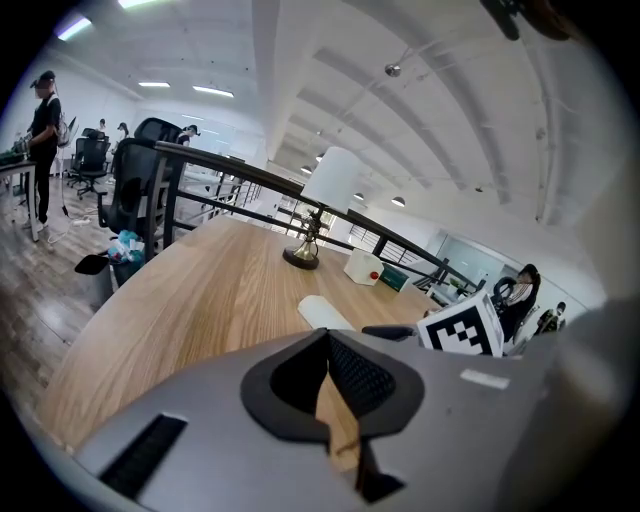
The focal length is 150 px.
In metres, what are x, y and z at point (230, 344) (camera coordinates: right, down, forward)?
(-0.123, 0.121, 0.169)

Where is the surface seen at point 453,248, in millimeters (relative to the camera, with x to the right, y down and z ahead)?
(5335, -269, 4976)

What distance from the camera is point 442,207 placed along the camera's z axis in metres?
4.604

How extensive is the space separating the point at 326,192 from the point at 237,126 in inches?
216.66

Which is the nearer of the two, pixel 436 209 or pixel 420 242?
pixel 436 209

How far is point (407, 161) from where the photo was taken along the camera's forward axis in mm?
3858

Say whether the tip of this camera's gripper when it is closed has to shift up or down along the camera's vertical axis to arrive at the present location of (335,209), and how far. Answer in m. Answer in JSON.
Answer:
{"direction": "up", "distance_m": 0.186}

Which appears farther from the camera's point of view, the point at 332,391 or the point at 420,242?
the point at 420,242

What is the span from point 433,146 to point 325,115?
2.930 metres

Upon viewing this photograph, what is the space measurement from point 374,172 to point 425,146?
7.666 feet

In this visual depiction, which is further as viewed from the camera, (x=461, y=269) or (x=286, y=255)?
(x=461, y=269)

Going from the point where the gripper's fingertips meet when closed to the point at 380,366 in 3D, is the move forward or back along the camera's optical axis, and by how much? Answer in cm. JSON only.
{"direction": "back", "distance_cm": 5.3}

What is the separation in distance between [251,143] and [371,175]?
4458 millimetres

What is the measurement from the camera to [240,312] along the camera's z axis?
0.745ft

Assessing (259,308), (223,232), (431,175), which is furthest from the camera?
(431,175)

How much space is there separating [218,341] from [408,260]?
19.142 feet

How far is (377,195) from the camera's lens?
5972mm

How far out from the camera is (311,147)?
16.250 ft

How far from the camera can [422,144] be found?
292.4 centimetres

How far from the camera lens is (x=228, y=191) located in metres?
2.489

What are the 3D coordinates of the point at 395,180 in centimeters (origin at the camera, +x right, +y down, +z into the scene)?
(280.6, -283.8, 506.6)

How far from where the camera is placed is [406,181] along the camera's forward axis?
483.0 cm

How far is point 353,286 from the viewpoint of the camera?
51.6 centimetres

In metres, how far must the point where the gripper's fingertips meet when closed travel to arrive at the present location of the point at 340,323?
0.166

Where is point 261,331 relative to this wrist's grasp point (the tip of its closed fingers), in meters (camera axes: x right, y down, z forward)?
(-0.102, 0.066, 0.102)

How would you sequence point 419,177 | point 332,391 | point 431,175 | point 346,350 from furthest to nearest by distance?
point 419,177 → point 431,175 → point 332,391 → point 346,350

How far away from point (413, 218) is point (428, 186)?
59.75 inches
